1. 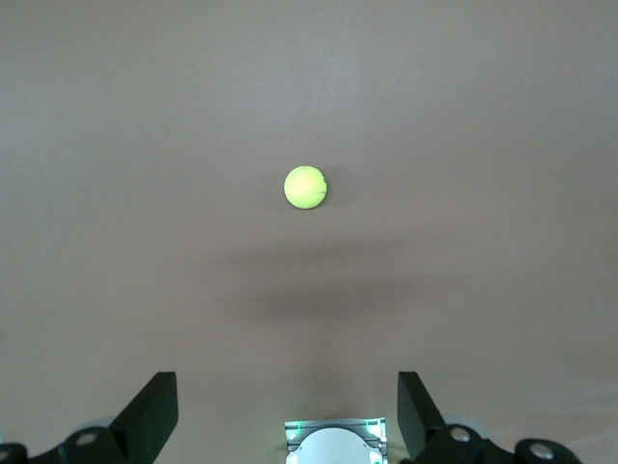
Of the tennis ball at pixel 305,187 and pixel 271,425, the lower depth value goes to the tennis ball at pixel 305,187.
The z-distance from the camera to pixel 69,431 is 74.0 cm.
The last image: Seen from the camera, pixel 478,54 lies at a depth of 55.5 cm.
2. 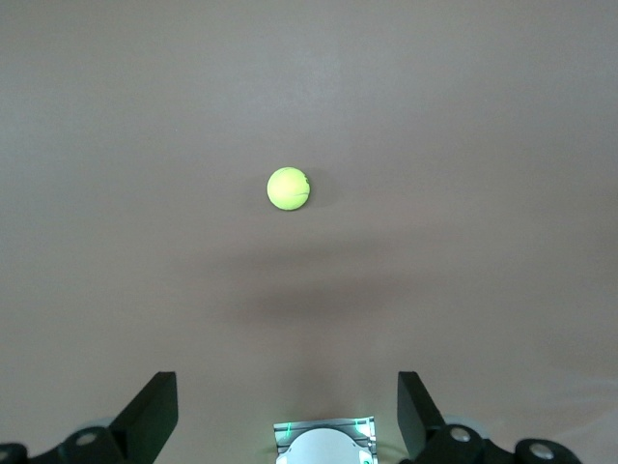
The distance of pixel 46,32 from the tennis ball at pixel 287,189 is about 43.6 cm.
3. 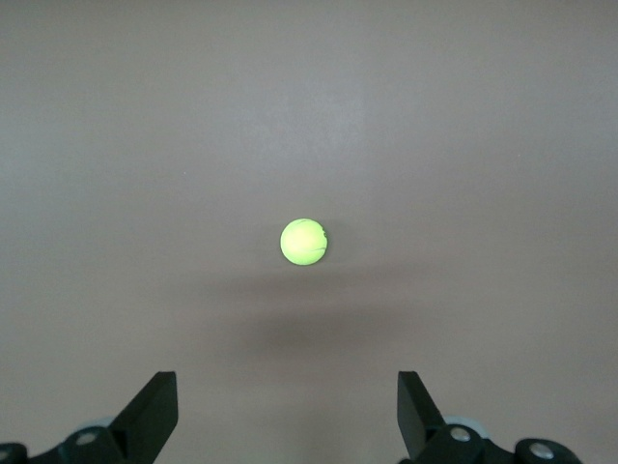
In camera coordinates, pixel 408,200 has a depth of 55.4 cm.
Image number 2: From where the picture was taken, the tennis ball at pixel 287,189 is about 57.5 cm away.
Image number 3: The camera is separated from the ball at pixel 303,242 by 52.6 cm.
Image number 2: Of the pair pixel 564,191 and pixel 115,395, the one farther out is pixel 115,395.
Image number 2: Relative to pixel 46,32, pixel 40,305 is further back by 10.3 cm.
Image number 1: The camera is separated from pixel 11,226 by 64.7 cm.
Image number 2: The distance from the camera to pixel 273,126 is 59.0 cm.
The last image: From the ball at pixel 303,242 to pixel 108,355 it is 36.9 cm.
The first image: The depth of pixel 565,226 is 60.9 cm.
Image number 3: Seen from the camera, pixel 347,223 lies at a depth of 56.0 cm.
